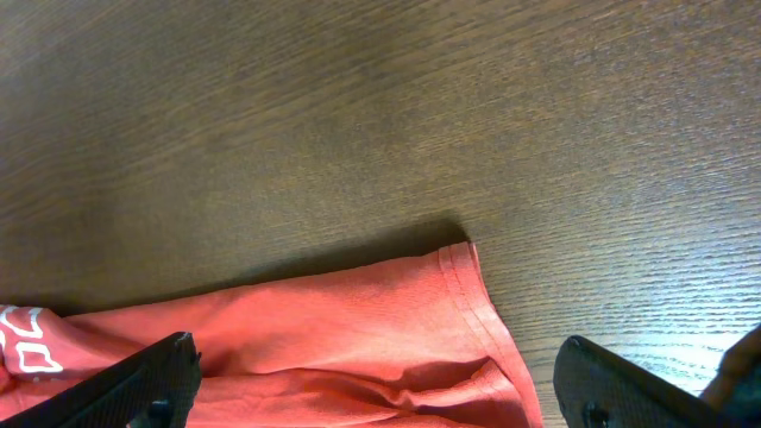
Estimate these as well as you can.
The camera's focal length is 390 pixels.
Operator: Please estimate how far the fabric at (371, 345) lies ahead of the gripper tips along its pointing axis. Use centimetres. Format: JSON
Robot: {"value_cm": 9.4}
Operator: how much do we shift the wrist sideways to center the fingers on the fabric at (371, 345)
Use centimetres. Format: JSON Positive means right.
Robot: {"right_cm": -0.4}
